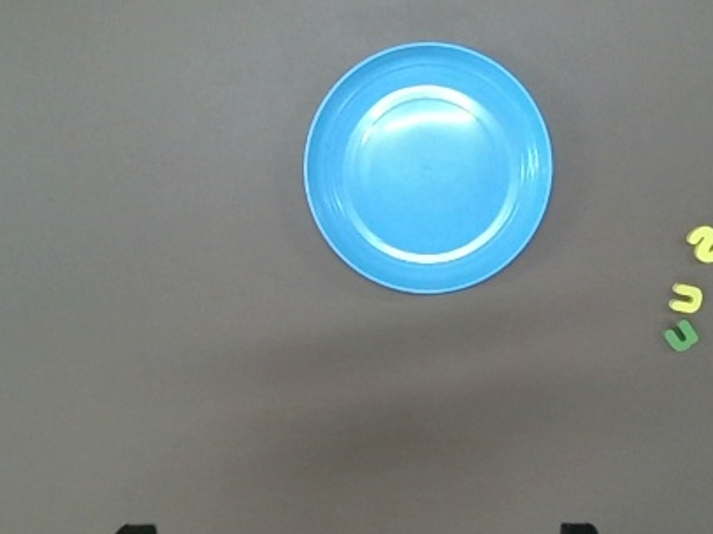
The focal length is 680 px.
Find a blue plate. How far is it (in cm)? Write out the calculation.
Location: (427, 150)
Endpoints: (428, 43), (428, 292)
Apparent size = 292 − 43 = 249 px
Actual size ≈ 19.7 cm
Distance = focal length × actual size / apparent size = 680 × 19.7 / 249 = 53.8 cm
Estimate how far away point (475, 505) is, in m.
0.612
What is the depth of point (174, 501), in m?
0.609
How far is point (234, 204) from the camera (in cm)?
56.8
